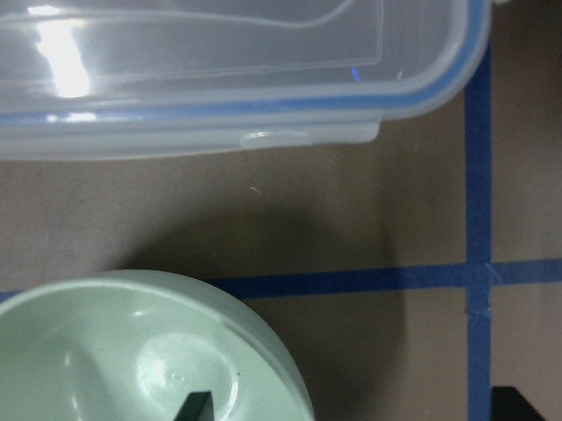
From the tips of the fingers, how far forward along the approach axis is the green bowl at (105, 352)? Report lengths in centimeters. The green bowl at (105, 352) is 3.8 cm ahead.
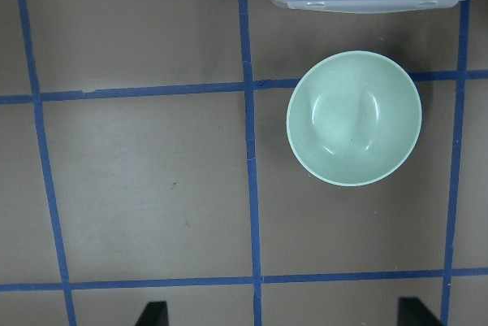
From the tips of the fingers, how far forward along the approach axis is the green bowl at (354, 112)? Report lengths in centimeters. The green bowl at (354, 112) is 27.8 cm ahead.
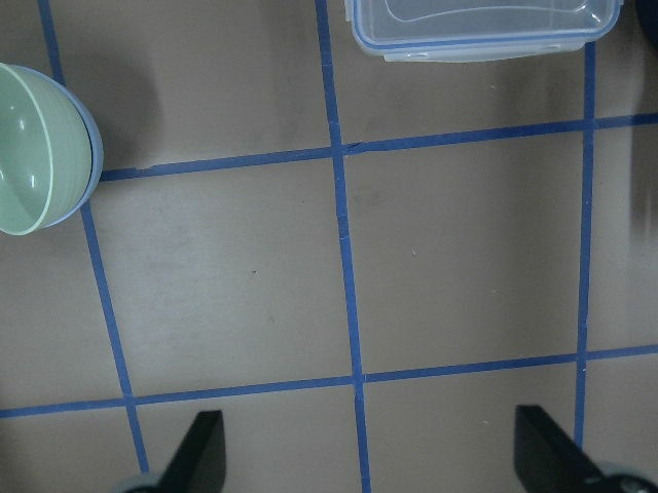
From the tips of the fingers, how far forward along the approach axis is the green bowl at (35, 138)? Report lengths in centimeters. The green bowl at (35, 138) is 28.0 cm ahead.
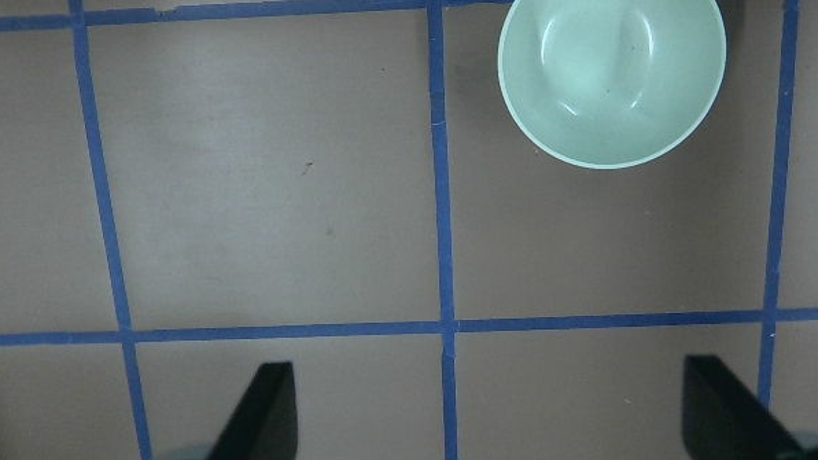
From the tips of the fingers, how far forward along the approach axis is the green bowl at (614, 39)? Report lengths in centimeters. The green bowl at (614, 39) is 27.9 cm ahead.
